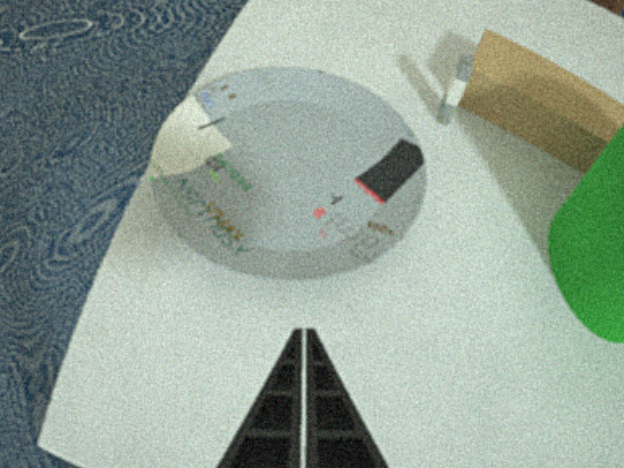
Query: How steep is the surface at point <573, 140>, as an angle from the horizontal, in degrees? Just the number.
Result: 90
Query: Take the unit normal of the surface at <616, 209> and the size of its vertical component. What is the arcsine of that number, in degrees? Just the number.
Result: 3
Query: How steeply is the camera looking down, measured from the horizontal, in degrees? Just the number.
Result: 60
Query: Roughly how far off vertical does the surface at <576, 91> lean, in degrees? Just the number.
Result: 90
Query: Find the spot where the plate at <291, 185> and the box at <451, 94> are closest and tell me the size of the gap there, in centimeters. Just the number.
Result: 4.2
